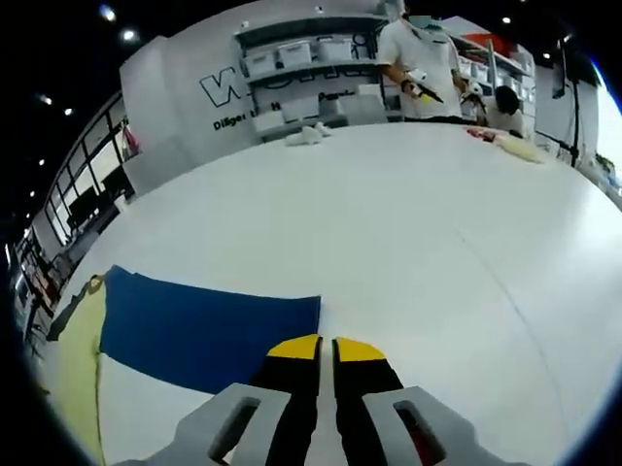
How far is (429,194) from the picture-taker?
26.2cm

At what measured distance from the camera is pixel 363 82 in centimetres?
190.6

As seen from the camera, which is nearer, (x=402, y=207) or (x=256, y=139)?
(x=402, y=207)

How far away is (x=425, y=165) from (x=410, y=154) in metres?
0.07

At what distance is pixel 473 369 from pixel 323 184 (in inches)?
12.64

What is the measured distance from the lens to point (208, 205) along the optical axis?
372 mm

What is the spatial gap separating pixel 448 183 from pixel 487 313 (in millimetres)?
235

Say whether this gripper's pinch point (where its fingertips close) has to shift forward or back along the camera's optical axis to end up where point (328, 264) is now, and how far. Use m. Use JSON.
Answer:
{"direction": "forward", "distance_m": 0.066}

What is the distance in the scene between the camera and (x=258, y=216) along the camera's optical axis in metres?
0.29

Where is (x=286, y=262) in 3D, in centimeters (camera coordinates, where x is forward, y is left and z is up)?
(20.6, 3.7, -1.9)

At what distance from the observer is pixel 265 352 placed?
13.3cm

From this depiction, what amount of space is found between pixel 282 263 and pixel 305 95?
2.46 m

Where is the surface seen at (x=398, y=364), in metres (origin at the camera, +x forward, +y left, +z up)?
(0.112, -0.050, -0.080)

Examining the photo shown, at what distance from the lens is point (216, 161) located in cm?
76.3

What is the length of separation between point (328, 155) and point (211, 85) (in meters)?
2.42

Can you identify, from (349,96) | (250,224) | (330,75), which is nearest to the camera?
(250,224)

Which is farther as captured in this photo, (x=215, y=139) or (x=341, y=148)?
(x=215, y=139)

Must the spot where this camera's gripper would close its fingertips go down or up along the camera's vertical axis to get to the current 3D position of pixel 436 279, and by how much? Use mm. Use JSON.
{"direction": "up", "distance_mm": 24}

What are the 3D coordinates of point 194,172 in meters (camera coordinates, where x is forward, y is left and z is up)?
(0.720, 0.545, 0.305)

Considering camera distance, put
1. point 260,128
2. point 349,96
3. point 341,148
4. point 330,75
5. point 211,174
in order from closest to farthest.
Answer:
point 341,148 → point 211,174 → point 349,96 → point 260,128 → point 330,75

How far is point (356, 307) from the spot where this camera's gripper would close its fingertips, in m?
0.03

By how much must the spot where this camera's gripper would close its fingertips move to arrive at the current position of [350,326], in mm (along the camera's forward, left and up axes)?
(14, -9, -6)

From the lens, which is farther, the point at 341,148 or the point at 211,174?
the point at 211,174

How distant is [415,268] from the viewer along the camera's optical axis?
0.17 metres

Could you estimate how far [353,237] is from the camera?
21.9 centimetres

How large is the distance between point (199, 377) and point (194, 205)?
39.0cm

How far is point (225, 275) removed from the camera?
20.6 centimetres
